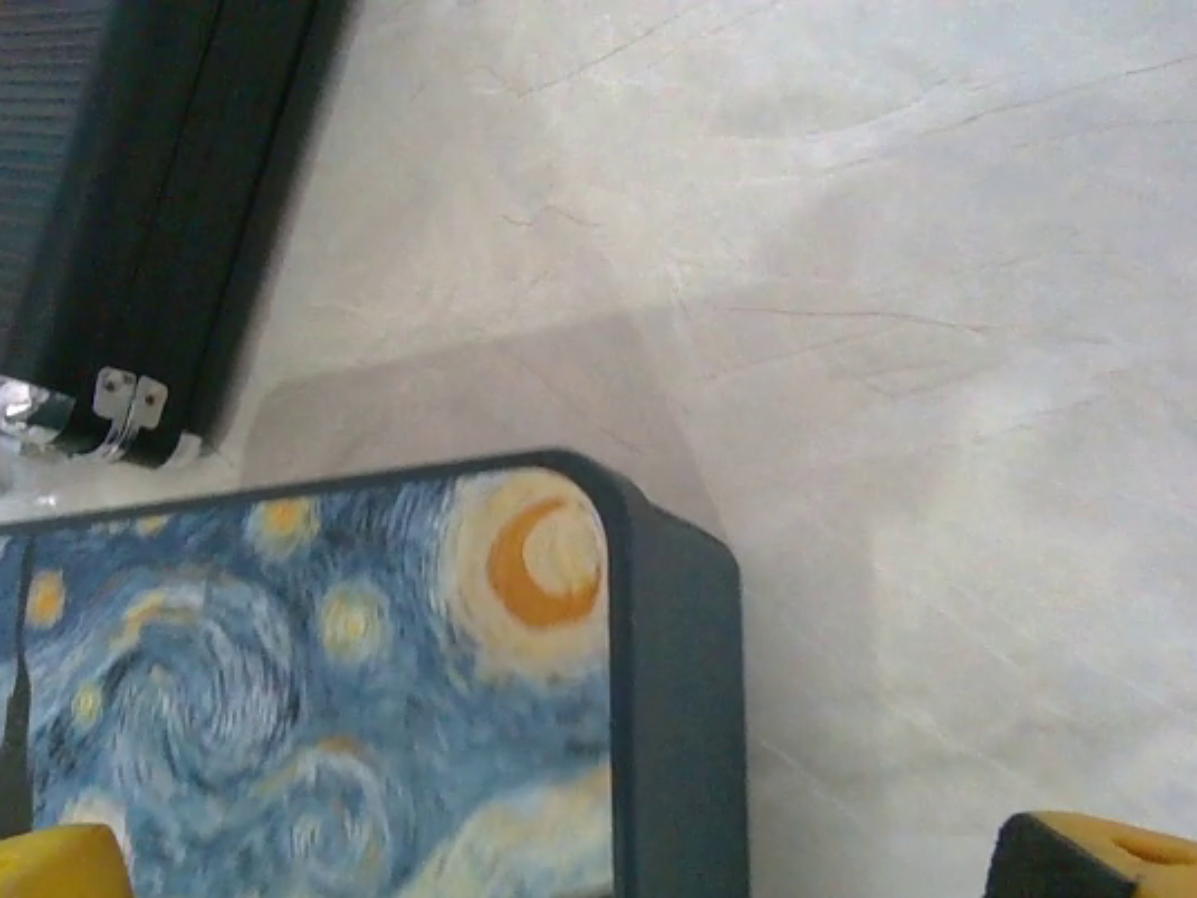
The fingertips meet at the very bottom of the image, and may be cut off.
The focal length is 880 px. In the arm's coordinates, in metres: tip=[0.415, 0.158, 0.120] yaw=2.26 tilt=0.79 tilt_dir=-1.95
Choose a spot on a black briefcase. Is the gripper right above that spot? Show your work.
Black briefcase: pixel (68, 168)
Spot straight below the gripper: (679, 829)
Offset right in the picture ≈ -0.160 m
Offset up in the picture ≈ 0.159 m
Picture right, in the arm's axes = (cos(yaw), sin(yaw)) = (cos(2.26), sin(2.26)) = (-0.636, 0.772)
Picture up, in the arm's axes = (-sin(yaw), cos(yaw)) = (-0.772, -0.636)
Move = offset right × picture right + offset up × picture up = -0.160 × (-0.636, 0.772) + 0.159 × (-0.772, -0.636) = (-0.021, -0.225) m
New position = tip + move = (0.415, 0.158) + (-0.021, -0.225) = (0.394, -0.067) m
Length of the move = √((-0.021)² + (-0.225)²) = 0.226 m
Lined up (within 0.02 m)? 0.226 ≥ 0.02, so no
